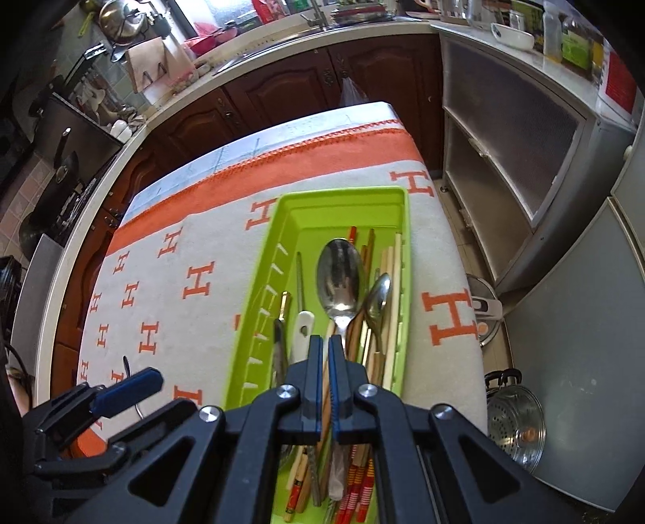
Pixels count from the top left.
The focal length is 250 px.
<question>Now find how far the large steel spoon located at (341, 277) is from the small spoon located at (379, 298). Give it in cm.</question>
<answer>about 3 cm</answer>
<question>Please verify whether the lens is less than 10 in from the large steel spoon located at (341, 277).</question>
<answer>yes</answer>
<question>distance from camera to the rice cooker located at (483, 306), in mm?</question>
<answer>about 602 mm</answer>
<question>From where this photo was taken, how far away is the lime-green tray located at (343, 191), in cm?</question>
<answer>about 20 cm</answer>
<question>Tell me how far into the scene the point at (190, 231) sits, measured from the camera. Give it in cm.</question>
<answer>about 32 cm</answer>
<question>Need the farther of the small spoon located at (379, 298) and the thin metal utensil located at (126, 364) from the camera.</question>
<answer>the thin metal utensil</answer>
